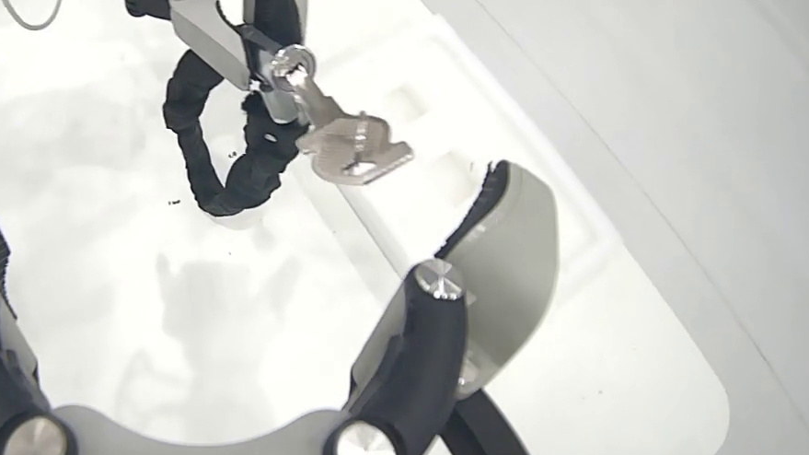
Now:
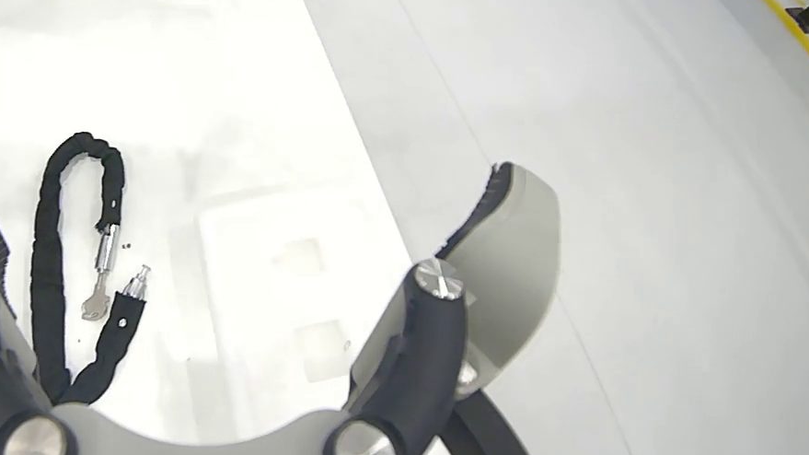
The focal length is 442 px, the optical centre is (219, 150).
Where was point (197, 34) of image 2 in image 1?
out of view
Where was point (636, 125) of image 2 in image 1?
out of view
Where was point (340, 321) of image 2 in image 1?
[454, 152]
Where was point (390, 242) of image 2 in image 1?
[475, 66]
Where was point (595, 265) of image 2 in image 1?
[578, 53]
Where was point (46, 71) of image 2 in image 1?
[67, 15]
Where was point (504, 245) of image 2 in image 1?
on the gripper
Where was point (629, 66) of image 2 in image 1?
out of view
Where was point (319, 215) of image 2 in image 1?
[400, 63]
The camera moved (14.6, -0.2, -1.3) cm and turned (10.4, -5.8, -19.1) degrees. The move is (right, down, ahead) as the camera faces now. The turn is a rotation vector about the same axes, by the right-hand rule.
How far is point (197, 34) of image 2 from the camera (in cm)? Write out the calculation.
In image 1: out of view, so can't triangulate
Estimated depth ≈ 61.7 cm
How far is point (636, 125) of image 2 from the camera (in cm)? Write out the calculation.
In image 1: out of view, so can't triangulate
Estimated depth ≈ 130.0 cm
